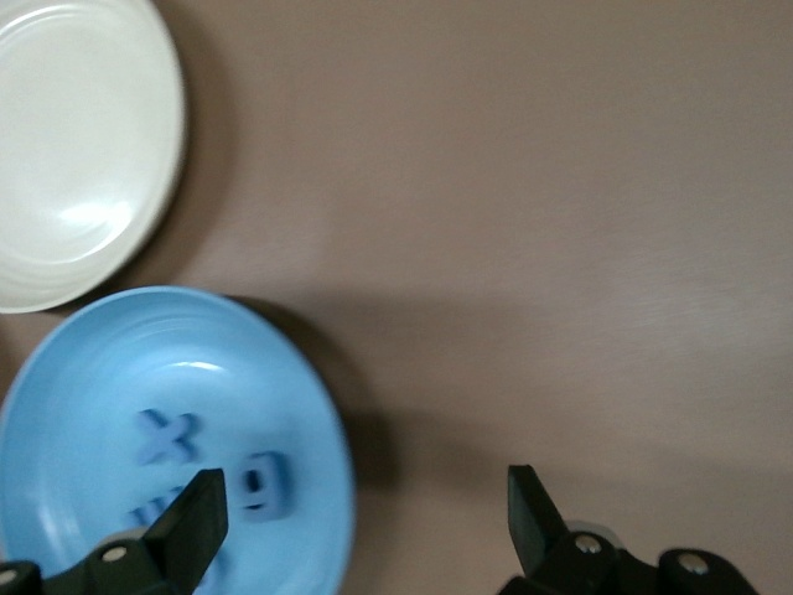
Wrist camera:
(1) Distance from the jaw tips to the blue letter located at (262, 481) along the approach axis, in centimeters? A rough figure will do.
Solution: about 8 centimeters
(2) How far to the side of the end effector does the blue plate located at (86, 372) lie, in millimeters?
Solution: left by 158 millimeters
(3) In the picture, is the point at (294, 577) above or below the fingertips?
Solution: below
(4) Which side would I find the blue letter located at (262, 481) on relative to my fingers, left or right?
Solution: left
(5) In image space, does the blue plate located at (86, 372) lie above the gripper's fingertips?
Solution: yes
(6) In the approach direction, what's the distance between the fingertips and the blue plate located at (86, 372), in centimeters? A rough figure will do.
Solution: about 10 centimeters
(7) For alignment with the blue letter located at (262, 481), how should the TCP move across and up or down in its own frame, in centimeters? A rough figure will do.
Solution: left by 6 centimeters / down by 4 centimeters
